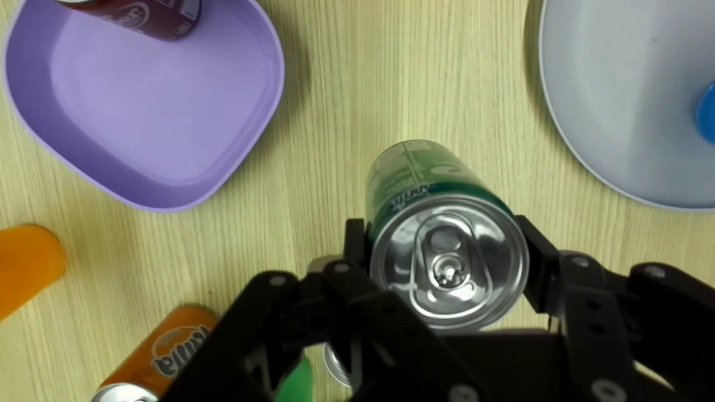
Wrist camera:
Q: What's the z-distance of the spot at pixel (142,281) from the camera? In centimeters, please. Answer in a sentence.
A: From the viewpoint of this photo, the spot at pixel (142,281) is 36.1 cm away.
Q: Find the depth of the Dr Pepper can seen at (162,17). In centimeters, please. Answer in a sentence.
A: In this image, the depth of the Dr Pepper can seen at (162,17) is roughly 26.6 cm.
Q: distance camera the spot at pixel (50,211)
In centimeters, please. Answer in a sentence.
A: The spot at pixel (50,211) has a depth from the camera of 34.8 cm.
Q: Between the purple plate seen at (145,106) and the green Sprite can seen at (410,173), what's closest to the camera? Answer in a sentence.
A: Comparing the purple plate seen at (145,106) with the green Sprite can seen at (410,173), the nearer to the camera is the green Sprite can.
Q: So how far is the green Sprite can seen at (410,173) from the Dr Pepper can seen at (162,17)? In centimeters, please. Answer in a sentence.
A: Measured point to point, the green Sprite can seen at (410,173) and the Dr Pepper can seen at (162,17) are 21.4 cm apart.
